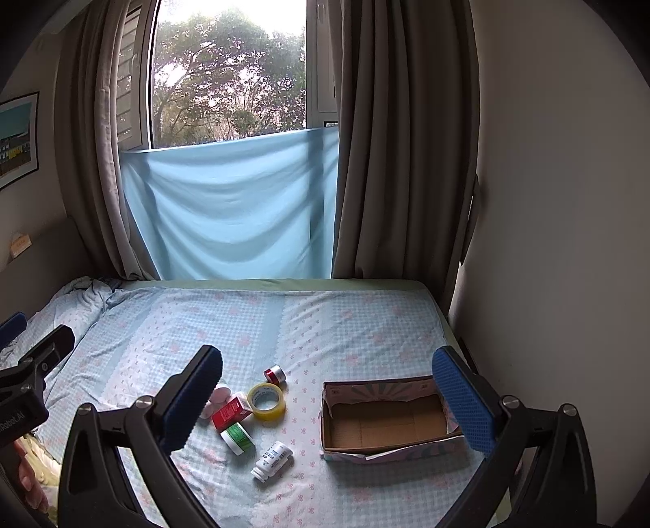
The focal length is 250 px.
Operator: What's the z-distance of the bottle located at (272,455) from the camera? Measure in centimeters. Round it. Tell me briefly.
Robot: The bottle located at (272,455) is at a depth of 41 centimeters.
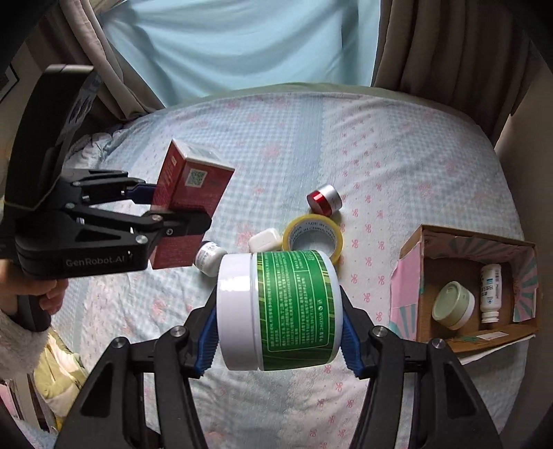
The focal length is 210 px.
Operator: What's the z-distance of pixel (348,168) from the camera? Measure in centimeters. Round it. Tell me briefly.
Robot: Pixel (348,168) is at a depth of 40 centimeters.
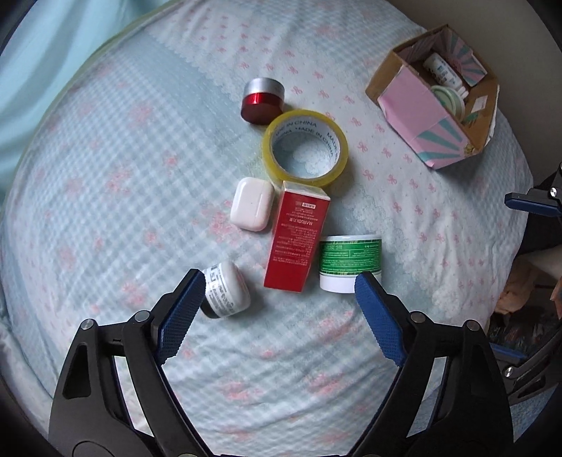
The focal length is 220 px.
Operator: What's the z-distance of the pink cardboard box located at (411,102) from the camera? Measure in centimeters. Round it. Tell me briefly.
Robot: The pink cardboard box located at (411,102) is at a depth of 21 centimeters.
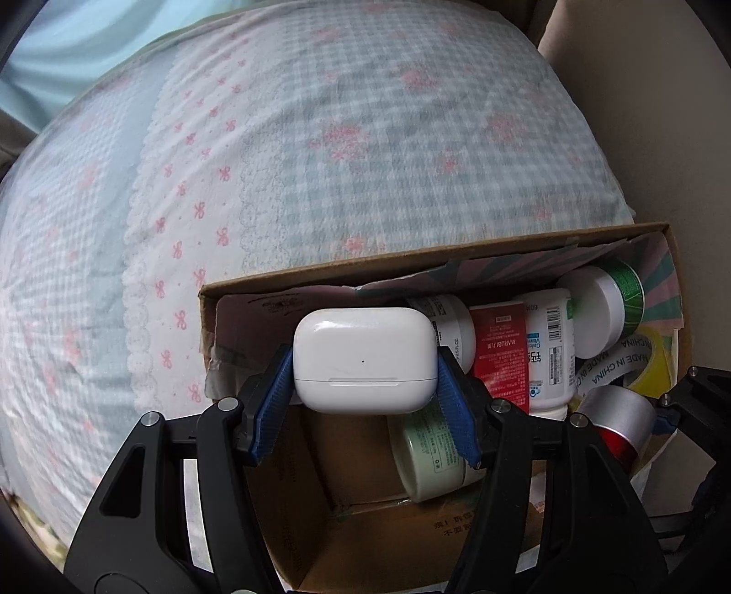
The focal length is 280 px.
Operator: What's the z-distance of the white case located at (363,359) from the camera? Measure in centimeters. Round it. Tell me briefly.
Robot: The white case located at (363,359) is at a depth of 10 centimeters.
